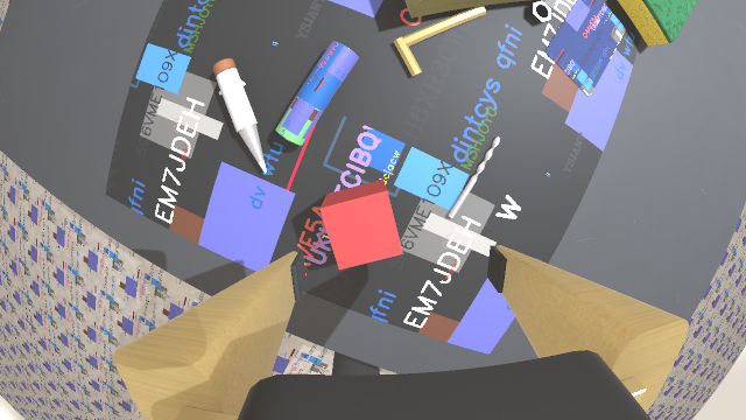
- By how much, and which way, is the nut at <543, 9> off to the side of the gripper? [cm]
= 11.9 right
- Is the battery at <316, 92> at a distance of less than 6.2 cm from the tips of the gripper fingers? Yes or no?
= no
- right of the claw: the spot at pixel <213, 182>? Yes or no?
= no
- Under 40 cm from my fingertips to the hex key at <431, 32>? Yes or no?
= yes
